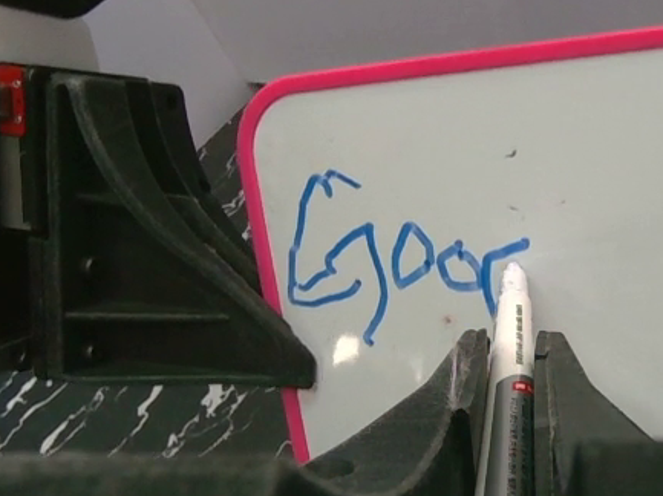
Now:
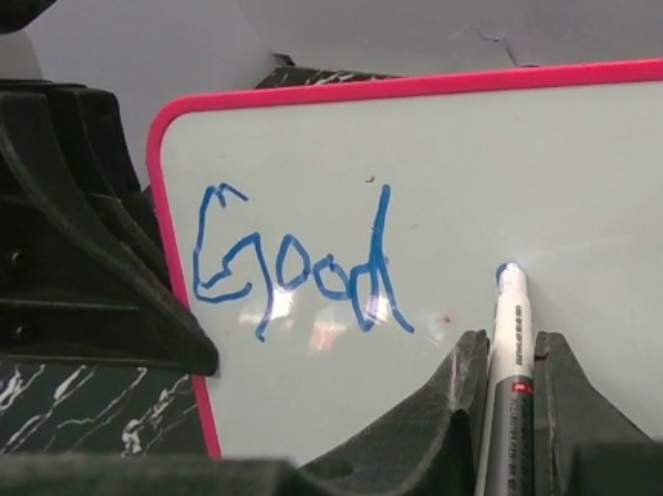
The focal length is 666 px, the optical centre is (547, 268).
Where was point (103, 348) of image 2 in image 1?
[183, 366]
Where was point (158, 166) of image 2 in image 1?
[251, 156]
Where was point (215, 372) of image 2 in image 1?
[312, 385]
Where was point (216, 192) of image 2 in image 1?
[321, 180]
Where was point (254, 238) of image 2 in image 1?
[366, 229]
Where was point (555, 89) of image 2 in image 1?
out of view
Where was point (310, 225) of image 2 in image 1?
[435, 210]
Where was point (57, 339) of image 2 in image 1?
[129, 359]
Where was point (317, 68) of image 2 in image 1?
hidden
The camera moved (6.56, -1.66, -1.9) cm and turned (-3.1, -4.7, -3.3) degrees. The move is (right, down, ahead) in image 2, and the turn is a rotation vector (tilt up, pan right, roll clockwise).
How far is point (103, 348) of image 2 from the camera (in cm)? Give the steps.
In image 1: (183, 366)
Lens distortion: small
Corrected for the turn = (183, 366) rotated by (3.1, 4.7, 3.3) degrees = (249, 308)
Disparity in x = 249 - 103 = 146 px
Pixels from centre = 249 - 547 = -298 px
Depth = (focal length · move right - pixels from centre · move ahead) / disparity = (666 · 6.56 - (-298) · (-1.9)) / 146 = (4368.96 - 566.2) / 146 = 3802.76 / 146 = 26.0 cm
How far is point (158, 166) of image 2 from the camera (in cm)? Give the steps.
In image 1: (251, 156)
Lens distortion: small
Corrected for the turn = (251, 156) rotated by (3.1, 4.7, 3.3) degrees = (319, 108)
Disparity in x = 319 - 158 = 161 px
Pixels from centre = 319 - 547 = -228 px
Depth = (focal length · move right - pixels from centre · move ahead) / disparity = (666 · 6.56 - (-228) · (-1.9)) / 161 = (4368.96 - 433.2) / 161 = 3935.76 / 161 = 24.4 cm
